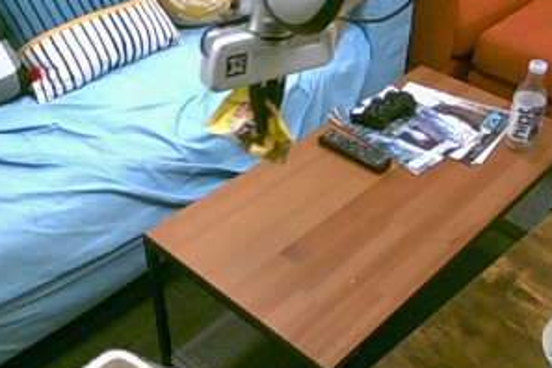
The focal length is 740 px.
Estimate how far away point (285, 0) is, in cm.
79.3
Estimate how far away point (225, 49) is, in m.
0.93
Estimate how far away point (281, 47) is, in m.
0.99
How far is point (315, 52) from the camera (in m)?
1.03
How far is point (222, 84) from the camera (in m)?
0.96
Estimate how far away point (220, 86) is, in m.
0.96
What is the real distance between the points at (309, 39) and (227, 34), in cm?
12.8
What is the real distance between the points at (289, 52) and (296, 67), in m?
0.03
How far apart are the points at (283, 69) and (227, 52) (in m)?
0.10
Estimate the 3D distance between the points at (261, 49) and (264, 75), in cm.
4.0
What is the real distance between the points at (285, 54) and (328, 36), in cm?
6.9
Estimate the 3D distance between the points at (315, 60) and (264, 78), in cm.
8.3
